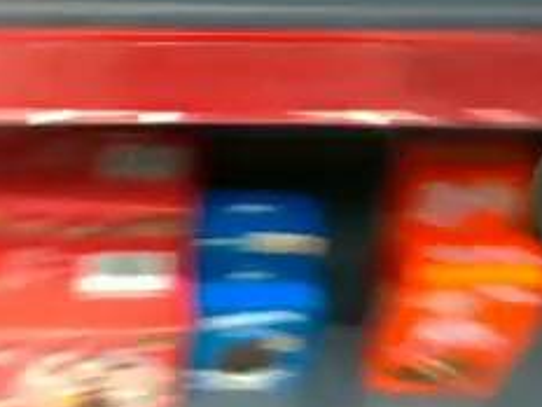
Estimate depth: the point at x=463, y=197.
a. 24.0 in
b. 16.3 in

a.

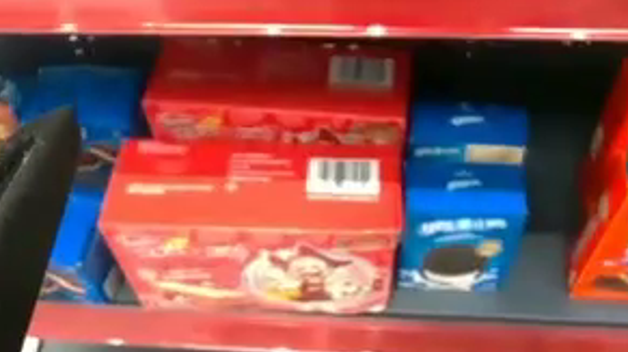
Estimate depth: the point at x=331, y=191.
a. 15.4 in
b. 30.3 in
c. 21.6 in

c.

